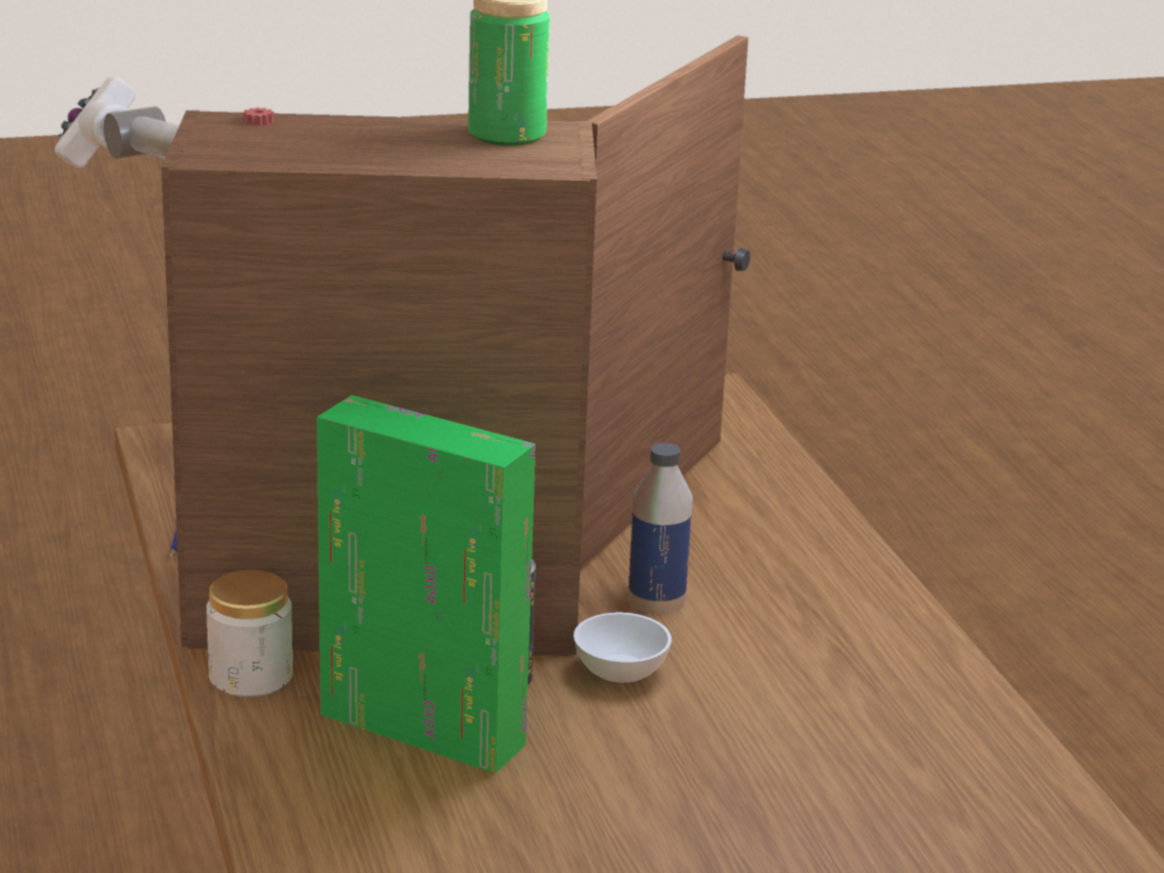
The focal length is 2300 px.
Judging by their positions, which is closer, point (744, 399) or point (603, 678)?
point (603, 678)

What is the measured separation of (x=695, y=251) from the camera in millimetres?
2556

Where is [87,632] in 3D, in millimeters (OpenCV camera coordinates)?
(-888, 353, 4131)

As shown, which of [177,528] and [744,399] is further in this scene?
[744,399]

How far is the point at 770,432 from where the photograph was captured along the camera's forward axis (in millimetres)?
2803

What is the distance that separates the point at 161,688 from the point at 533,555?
6.149ft

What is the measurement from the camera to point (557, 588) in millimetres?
2270

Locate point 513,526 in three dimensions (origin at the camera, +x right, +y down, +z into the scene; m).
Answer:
(-0.060, 0.079, 2.019)

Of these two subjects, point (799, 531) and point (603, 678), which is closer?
point (603, 678)

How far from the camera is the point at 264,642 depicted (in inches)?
85.97

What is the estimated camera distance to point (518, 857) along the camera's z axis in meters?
1.99

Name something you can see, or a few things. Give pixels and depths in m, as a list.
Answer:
- bottle (660, 535): 2.348 m

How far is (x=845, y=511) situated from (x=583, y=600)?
37.5 cm

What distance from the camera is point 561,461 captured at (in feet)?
7.25

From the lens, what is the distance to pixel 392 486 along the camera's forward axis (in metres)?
2.04

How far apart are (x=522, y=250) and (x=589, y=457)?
35.8cm

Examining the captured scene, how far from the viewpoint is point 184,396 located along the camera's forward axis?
2.17 metres

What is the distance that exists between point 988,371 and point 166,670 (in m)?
2.21
